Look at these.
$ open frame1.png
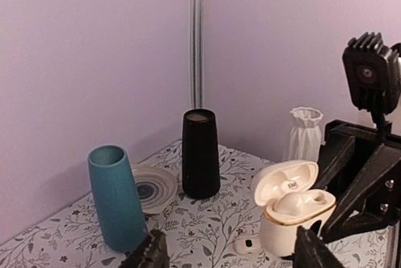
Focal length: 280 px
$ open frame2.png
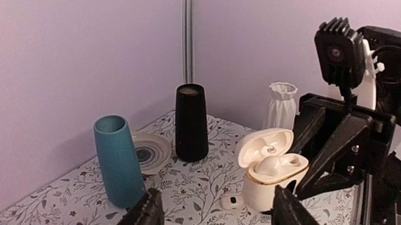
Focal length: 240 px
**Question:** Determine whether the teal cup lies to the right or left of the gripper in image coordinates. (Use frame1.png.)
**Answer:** Left

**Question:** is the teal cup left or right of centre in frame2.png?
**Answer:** Left

